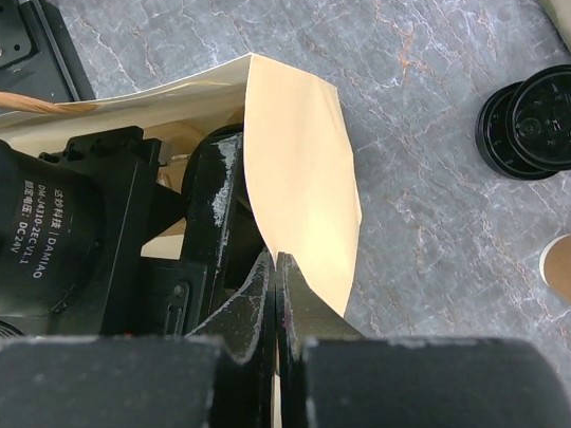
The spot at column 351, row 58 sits 399 mm from the camera.
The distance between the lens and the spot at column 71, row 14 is 405 mm.
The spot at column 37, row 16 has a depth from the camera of 405 mm.
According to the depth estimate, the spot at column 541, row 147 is 366 mm from the camera.
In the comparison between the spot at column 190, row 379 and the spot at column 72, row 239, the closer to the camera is the spot at column 190, row 379.
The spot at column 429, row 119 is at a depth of 403 mm.
